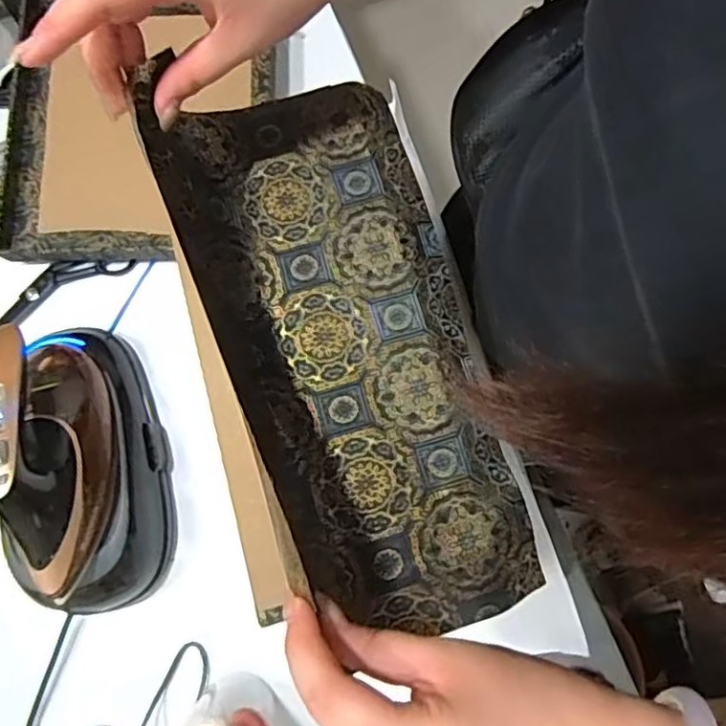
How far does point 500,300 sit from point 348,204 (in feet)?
0.39

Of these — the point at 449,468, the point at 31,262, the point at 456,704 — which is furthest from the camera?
the point at 31,262

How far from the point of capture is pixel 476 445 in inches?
15.99

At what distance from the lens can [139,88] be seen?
0.34 meters

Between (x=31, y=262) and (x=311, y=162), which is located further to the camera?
(x=31, y=262)

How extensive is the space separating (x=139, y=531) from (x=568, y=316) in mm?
558

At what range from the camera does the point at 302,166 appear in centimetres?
42.6

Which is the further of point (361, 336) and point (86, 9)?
point (361, 336)

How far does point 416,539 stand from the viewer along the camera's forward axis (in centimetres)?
39.8

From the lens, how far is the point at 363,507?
0.40 metres

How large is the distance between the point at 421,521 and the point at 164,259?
0.52 metres

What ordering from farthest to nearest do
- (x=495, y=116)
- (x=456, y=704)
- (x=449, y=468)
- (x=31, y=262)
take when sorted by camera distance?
1. (x=31, y=262)
2. (x=495, y=116)
3. (x=449, y=468)
4. (x=456, y=704)

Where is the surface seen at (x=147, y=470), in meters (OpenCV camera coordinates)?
(-0.232, 0.110, 0.716)

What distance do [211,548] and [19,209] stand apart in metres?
0.46

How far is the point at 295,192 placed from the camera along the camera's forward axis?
1.392 feet

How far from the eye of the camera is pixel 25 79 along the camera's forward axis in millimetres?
789

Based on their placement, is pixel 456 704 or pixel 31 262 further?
pixel 31 262

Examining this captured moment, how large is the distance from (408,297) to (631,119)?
209 millimetres

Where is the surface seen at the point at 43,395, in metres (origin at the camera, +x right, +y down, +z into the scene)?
(-0.329, 0.029, 0.679)

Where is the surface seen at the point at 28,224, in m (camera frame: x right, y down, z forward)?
(-0.400, -0.171, 0.768)

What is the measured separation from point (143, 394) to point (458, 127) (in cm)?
46.7

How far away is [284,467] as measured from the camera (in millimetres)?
399

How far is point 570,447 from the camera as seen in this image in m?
0.24
